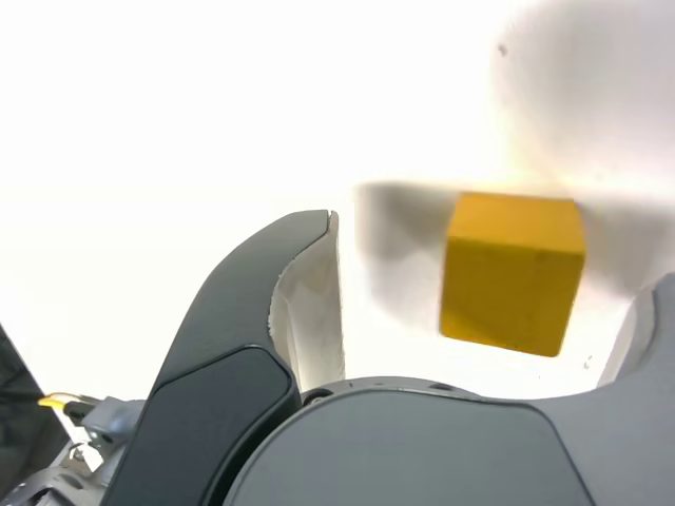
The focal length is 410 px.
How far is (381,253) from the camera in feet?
0.590

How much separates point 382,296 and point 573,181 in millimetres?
94

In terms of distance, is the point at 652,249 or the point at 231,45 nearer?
the point at 652,249

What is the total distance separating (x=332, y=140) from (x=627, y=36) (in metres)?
0.097

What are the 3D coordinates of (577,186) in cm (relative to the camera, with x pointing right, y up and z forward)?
(8.2, 2.3, 13.7)

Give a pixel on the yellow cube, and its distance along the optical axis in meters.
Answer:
(512, 272), 0.121 meters

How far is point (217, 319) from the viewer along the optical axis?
80mm

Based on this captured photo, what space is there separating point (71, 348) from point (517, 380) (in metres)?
0.336

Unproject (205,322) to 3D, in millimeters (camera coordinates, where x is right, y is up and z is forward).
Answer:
(-25, -13, 80)

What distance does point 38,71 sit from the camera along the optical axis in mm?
204

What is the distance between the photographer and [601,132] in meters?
0.127

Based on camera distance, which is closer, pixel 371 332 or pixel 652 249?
pixel 652 249

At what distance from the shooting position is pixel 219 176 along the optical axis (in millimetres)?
194

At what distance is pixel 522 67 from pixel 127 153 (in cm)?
18.3

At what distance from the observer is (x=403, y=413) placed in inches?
2.28

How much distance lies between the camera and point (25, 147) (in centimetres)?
23.5

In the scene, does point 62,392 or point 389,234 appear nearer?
point 389,234

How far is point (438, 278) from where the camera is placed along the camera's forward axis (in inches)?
6.90
